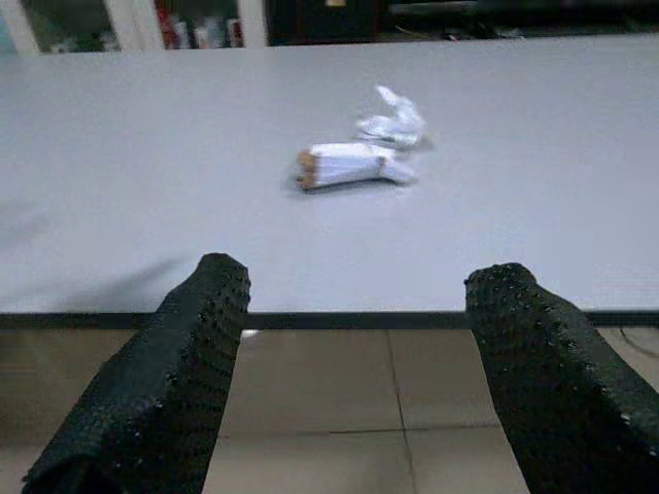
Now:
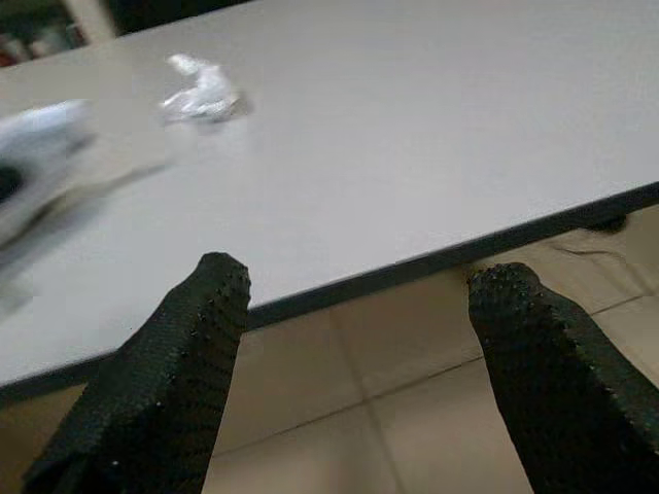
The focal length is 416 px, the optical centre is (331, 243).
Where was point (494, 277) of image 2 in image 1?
on the gripper
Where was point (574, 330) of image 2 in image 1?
on the gripper
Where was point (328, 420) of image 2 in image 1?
[364, 436]
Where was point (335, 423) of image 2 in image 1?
[369, 441]
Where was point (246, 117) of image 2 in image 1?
[433, 155]
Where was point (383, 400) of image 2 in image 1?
[420, 434]
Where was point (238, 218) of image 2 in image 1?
[446, 242]
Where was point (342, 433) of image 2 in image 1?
[374, 453]
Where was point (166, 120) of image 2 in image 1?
[354, 136]
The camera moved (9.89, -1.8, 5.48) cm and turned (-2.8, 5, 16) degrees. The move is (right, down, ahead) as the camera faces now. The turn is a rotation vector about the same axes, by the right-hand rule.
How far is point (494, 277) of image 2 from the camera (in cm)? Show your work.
Match in image 1: it moves with the camera, so can't triangulate
Depth by eye ~ 9.1 cm
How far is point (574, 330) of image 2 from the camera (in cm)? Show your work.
Match in image 1: it moves with the camera, so can't triangulate
Depth by eye ~ 6.8 cm
